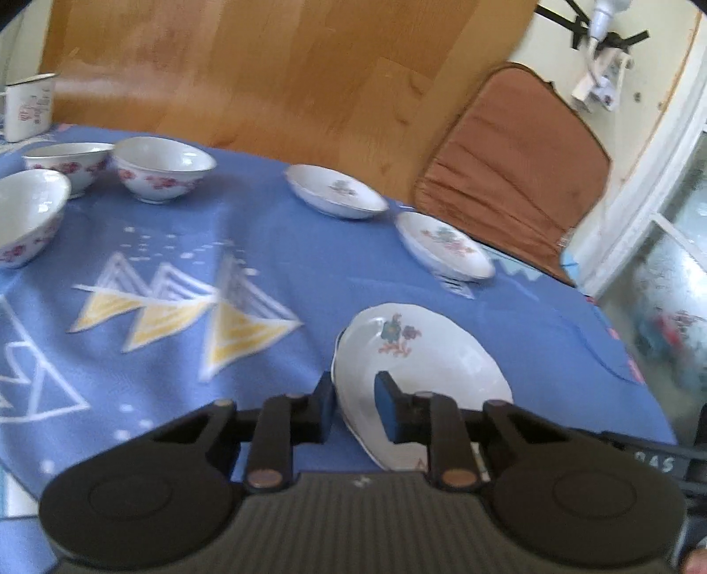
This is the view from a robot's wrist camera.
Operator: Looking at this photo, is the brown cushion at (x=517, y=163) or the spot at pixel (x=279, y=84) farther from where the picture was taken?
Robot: The brown cushion at (x=517, y=163)
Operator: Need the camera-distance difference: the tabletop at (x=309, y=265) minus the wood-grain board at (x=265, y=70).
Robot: -11.6cm
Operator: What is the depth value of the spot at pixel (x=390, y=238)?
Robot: 33.4cm
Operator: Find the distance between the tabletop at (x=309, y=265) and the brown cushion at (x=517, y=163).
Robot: 43.0cm
